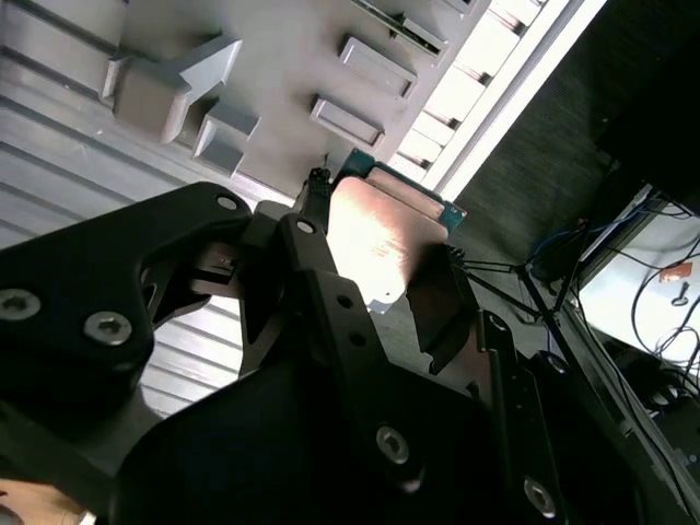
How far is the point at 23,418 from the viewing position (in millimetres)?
56

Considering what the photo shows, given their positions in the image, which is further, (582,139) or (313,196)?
(582,139)

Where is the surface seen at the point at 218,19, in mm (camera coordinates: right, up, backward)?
(-91, 170, -303)

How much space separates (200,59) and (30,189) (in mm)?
249

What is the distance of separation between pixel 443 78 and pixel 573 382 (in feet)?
0.916

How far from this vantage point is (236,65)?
31.9cm

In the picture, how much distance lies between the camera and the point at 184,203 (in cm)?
9.6

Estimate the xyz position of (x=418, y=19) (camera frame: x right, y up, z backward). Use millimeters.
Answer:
(49, 168, -301)

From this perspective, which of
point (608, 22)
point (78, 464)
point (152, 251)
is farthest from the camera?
point (608, 22)

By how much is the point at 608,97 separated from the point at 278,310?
4.361 feet

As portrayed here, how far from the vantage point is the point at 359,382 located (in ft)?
0.229

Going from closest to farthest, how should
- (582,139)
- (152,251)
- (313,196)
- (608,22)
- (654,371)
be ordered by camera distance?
(152,251) → (313,196) → (608,22) → (582,139) → (654,371)

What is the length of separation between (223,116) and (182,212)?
244mm

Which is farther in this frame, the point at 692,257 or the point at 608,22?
the point at 692,257

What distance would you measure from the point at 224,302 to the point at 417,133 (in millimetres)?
256

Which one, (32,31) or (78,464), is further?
(32,31)

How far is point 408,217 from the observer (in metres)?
0.143

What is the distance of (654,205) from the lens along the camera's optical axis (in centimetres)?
107.4

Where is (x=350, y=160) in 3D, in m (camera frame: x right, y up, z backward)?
(0.001, 0.031, -0.134)

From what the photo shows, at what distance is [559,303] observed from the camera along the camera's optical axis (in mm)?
1098

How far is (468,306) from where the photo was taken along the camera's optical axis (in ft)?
0.412

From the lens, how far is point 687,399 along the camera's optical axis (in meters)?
1.677

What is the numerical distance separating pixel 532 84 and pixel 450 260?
10.07 inches
